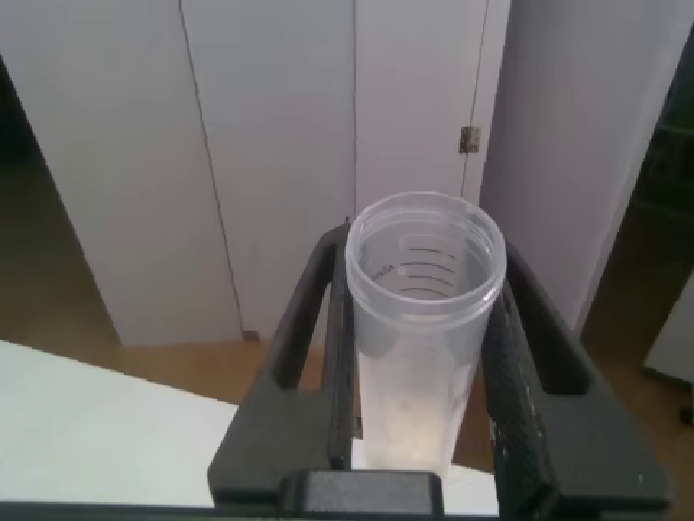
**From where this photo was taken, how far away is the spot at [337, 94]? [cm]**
Maybe 104.8 centimeters.

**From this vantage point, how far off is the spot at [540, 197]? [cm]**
93.3 centimeters from the camera.

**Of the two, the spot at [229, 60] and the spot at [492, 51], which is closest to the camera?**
the spot at [492, 51]

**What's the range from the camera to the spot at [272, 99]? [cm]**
Somewhere near 110.2 centimeters.

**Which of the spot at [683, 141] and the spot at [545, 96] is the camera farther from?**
The spot at [683, 141], by depth.

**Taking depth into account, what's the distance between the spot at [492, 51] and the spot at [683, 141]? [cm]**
Roughly 183.1 centimeters.

